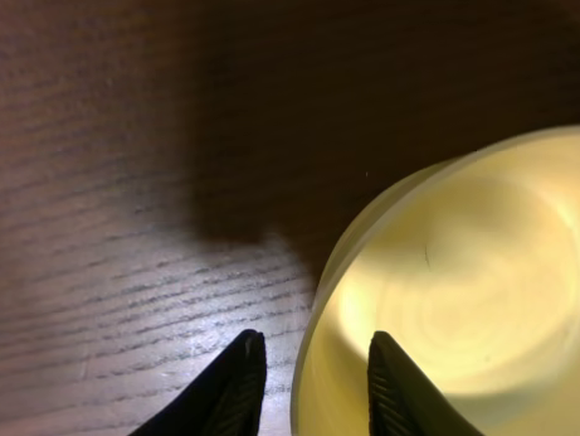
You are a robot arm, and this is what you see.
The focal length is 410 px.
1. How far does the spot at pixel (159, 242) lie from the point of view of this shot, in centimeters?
The camera is 12.2 cm from the spot at pixel (159, 242).
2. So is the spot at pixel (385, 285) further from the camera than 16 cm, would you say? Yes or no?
No.
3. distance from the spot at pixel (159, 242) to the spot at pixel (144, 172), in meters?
About 0.021 m, straight-line.
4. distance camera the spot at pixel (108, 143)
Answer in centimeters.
Somewhere near 11.5 cm.
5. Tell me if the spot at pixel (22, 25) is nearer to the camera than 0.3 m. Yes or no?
Yes.
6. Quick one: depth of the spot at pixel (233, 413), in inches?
Close to 2.9 in.
